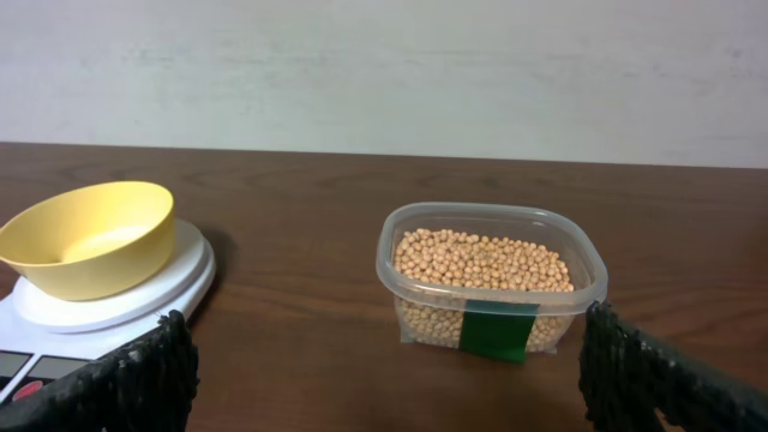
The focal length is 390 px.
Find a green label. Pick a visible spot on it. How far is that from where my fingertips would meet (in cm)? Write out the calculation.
Where the fingertips would meet: at (379, 357), depth ≈ 9.5 cm
Green label: at (497, 330), depth ≈ 26.8 cm
Ahead = object depth − fingertip depth = 26.8 − 9.5 = 17.3 cm
Right of the fingertips ≈ 8.1 cm
Down from the fingertips ≈ 4.6 cm
Total distance = √(ahead² + right² + down²) = √(17.3² + 8.1² + 4.6²) = 19.6 cm
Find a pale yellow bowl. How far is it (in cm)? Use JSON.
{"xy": [87, 241], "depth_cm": 33.6}
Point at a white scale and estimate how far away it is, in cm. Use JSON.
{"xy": [60, 334], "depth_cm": 28.3}
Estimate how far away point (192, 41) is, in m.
0.550
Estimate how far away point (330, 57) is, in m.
0.542
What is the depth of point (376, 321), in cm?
32.8
